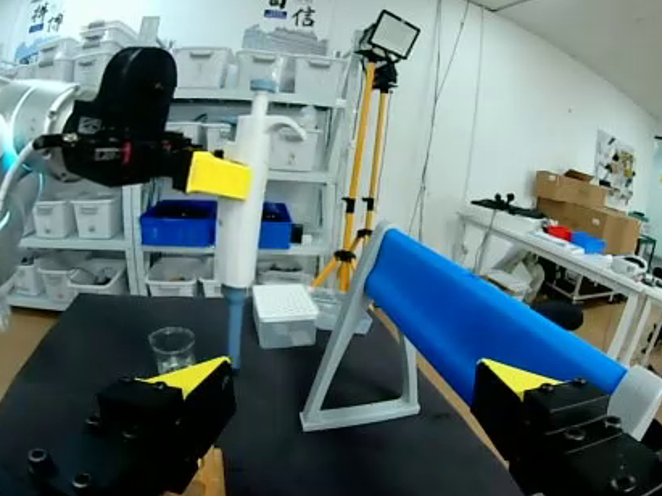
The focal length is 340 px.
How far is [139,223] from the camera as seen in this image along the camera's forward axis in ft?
5.360

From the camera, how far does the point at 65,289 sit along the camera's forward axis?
1.603m

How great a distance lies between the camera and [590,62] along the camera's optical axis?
2550mm

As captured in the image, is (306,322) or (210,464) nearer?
(210,464)

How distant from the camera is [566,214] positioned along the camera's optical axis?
8.431ft

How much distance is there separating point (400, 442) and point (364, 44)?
1.643 metres

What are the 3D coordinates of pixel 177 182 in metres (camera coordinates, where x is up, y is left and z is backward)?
(0.041, 0.099, -0.200)

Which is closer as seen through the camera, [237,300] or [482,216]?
[237,300]

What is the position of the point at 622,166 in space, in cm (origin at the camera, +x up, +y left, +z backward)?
(107.9, -381.8, -315.6)

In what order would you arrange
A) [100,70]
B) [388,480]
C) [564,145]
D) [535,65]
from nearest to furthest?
[388,480] < [100,70] < [535,65] < [564,145]

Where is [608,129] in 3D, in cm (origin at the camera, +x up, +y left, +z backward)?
(148.6, -341.5, -298.9)

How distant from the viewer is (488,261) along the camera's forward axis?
2.959m

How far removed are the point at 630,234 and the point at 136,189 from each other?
4007mm

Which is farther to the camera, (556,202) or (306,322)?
(556,202)

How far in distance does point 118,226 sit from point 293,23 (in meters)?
1.774

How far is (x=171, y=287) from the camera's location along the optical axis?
70.97 inches

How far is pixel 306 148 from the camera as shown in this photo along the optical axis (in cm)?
172.2

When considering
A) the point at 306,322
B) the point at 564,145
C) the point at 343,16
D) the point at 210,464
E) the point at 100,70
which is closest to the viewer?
the point at 210,464

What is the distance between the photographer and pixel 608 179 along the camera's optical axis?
3134mm

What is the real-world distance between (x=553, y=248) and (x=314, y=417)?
1697 millimetres

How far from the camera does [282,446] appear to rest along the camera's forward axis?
1.189 ft

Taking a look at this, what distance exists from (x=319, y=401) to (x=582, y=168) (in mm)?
4033

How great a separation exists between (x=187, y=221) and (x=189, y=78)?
76.3cm
